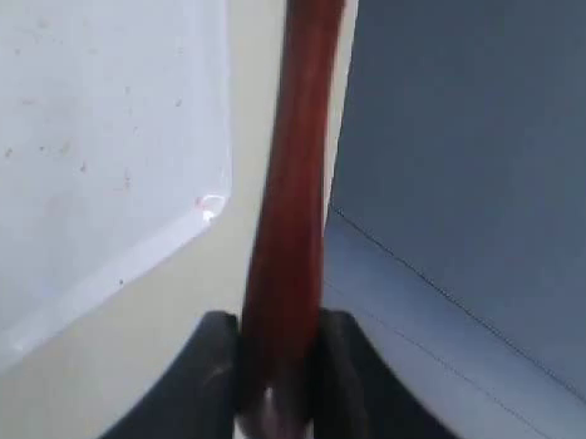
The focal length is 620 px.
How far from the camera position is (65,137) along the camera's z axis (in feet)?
0.98

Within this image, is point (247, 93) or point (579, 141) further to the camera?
point (579, 141)

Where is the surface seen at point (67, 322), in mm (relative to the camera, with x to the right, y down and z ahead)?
(-131, 60, 360)

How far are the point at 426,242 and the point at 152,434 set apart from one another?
85.8 centimetres

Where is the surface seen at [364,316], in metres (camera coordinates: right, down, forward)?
(0.127, 0.172, 1.107)

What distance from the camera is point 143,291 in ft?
1.38

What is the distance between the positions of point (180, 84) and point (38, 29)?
0.309 ft

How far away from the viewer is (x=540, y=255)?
29.92 inches

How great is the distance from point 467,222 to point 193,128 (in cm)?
53.7

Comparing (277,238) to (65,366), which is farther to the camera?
(65,366)

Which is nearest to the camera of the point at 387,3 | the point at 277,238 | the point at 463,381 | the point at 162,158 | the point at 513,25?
the point at 277,238

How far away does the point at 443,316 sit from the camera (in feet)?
3.22

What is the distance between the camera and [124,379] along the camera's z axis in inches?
18.19

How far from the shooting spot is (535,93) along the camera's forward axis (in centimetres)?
63.0

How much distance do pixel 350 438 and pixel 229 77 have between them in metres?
0.31

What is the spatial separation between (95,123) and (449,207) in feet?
1.96

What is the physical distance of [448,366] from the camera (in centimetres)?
101.6

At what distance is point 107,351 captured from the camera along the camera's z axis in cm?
42.6

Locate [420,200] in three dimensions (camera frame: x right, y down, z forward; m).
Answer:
(0.175, -0.027, 0.850)

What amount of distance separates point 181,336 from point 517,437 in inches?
27.08

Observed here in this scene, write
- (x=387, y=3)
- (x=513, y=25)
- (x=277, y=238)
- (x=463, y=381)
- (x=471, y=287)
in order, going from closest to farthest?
1. (x=277, y=238)
2. (x=513, y=25)
3. (x=387, y=3)
4. (x=471, y=287)
5. (x=463, y=381)

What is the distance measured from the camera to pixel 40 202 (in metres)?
0.31

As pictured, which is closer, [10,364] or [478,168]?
[10,364]
